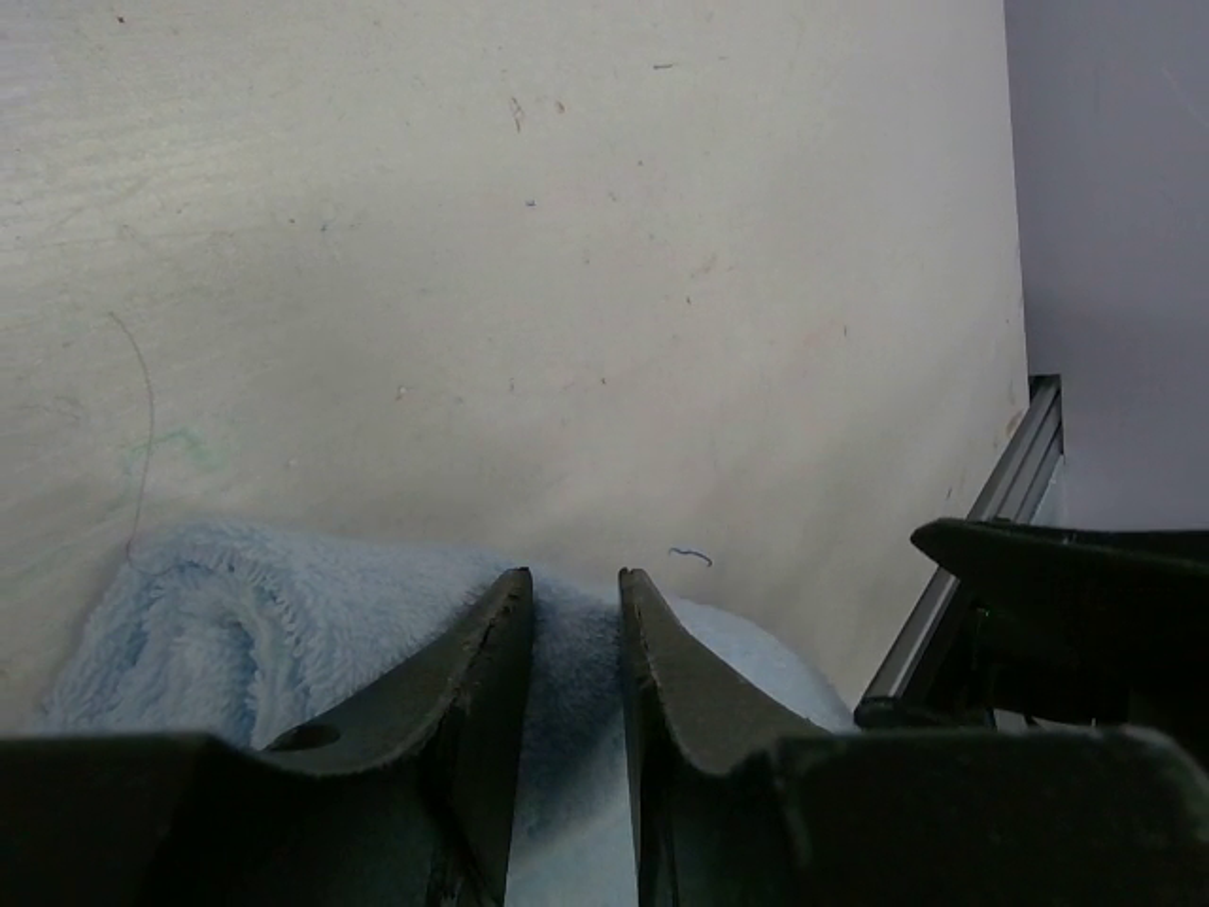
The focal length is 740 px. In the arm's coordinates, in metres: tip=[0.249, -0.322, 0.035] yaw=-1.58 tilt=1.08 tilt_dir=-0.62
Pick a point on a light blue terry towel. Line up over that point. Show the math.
Light blue terry towel: at (240, 628)
Going straight down, the gripper lands at: (555, 577)
Offset right in the image: about -0.059 m
Offset up in the image: about -0.002 m
Image right, in the arm's axes = (cos(yaw), sin(yaw)) = (cos(-1.58), sin(-1.58)) = (-0.009, -1.000)
Image up, in the arm's axes = (-sin(yaw), cos(yaw)) = (1.000, -0.009)
Move = offset right * image right + offset up * image up = -0.059 * (-0.009, -1.000) + (-0.002) * (1.000, -0.009) = (-0.001, 0.059) m
Goal = tip + move = (0.249, -0.322) + (-0.001, 0.059) = (0.248, -0.263) m
Distance to move = sqrt((-0.001)^2 + 0.059^2) = 0.059 m
Lined up before the move (within 0.02 m)? 0.059 >= 0.02, so no
